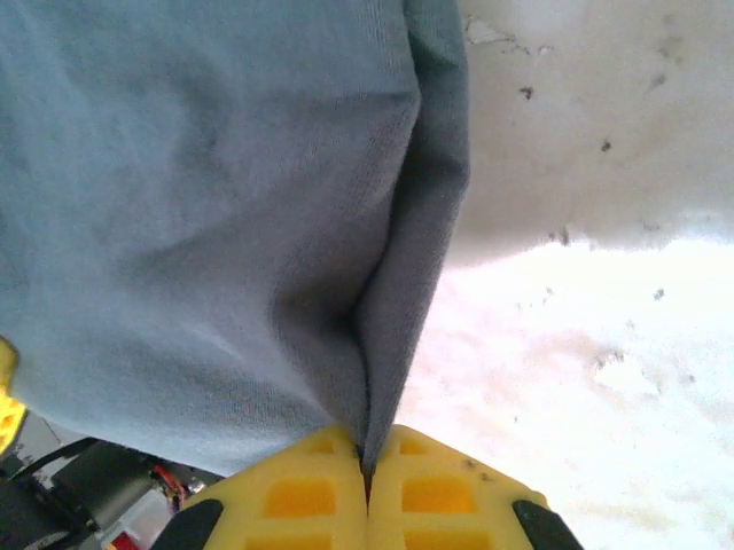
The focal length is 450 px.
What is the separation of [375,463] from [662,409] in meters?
0.095

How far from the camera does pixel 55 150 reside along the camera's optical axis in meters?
0.182

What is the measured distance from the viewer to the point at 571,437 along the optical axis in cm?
14.5

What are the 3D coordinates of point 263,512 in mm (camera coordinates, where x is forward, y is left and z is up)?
(64, 15, -33)

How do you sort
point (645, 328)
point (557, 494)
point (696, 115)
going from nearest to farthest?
point (696, 115)
point (645, 328)
point (557, 494)

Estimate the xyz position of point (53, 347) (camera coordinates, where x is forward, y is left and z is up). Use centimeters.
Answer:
(19.0, 13.4, -2.9)

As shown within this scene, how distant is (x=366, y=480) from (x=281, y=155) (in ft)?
0.297

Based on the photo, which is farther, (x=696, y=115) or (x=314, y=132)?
(x=314, y=132)

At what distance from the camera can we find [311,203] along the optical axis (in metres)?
0.119

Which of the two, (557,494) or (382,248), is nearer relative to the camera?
(382,248)

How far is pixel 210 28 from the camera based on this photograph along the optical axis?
12.8 cm

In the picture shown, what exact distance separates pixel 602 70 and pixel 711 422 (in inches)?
3.73

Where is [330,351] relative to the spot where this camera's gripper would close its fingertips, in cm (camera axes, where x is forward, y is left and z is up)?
(1.6, 0.9, 1.8)

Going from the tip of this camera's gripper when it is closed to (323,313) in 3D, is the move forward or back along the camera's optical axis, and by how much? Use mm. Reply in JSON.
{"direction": "forward", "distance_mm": 26}

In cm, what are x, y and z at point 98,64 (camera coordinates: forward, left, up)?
(15.5, 9.4, 7.5)

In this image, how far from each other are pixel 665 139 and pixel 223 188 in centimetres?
11.9

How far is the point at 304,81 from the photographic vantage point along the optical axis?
11.9 cm

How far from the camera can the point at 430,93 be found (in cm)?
10.8

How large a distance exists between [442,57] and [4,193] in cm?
20.9

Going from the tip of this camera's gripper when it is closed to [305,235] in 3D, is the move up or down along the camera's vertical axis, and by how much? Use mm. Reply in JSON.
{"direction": "up", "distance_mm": 47}

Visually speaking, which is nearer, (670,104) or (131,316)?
(670,104)

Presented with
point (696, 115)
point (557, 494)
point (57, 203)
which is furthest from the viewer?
point (57, 203)

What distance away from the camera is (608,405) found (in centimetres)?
13.2

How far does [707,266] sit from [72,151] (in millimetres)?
214

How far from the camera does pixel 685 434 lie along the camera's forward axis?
12.4 centimetres

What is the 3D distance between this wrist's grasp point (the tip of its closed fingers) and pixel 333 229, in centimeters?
5.3

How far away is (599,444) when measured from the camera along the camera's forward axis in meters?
0.141
